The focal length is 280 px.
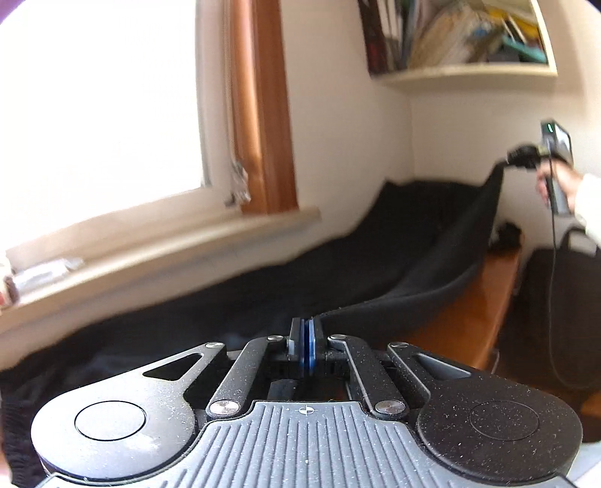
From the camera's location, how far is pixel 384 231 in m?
0.732

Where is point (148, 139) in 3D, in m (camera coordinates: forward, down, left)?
(0.470, -0.228, 0.326)

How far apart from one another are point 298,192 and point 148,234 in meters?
0.325

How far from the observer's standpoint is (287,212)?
0.572m

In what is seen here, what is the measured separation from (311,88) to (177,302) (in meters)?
0.536

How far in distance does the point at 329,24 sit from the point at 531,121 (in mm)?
702

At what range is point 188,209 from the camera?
0.543 meters

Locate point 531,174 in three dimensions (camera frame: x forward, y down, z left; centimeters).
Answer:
(69.6, -26.0, -73.1)

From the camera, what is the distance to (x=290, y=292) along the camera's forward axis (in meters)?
0.456

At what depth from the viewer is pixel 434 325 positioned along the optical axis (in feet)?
1.160

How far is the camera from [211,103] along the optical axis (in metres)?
0.525

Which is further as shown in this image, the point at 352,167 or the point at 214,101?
the point at 352,167

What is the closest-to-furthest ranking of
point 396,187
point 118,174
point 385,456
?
point 385,456
point 118,174
point 396,187

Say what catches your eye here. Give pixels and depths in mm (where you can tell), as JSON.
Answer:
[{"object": "pale sill", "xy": [162, 248], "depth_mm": 404}, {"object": "black garment", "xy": [394, 255], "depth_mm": 576}, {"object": "cable", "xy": [554, 263]}]

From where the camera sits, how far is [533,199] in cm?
70.8

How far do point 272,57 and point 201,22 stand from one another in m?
0.218

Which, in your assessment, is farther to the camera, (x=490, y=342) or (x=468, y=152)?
(x=468, y=152)

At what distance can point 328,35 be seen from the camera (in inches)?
22.83
